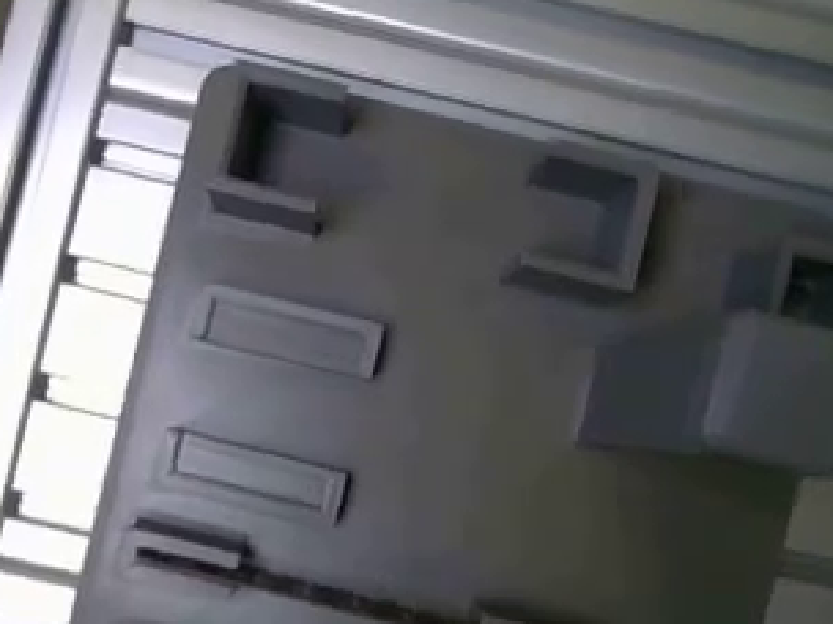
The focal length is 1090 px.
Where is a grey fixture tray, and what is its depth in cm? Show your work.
Position in the image: (434, 335)
Endpoints: (136, 370), (785, 528)
Apparent span = sqrt((785 - 136)^2 + (528 - 370)^2) = 668 px
Real span: about 21.5 cm
Distance = focal length * real span / apparent span = 1090 * 21.5 / 668 = 35.1 cm
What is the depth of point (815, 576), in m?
0.356
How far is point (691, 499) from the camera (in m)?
0.348
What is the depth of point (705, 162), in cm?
35.4
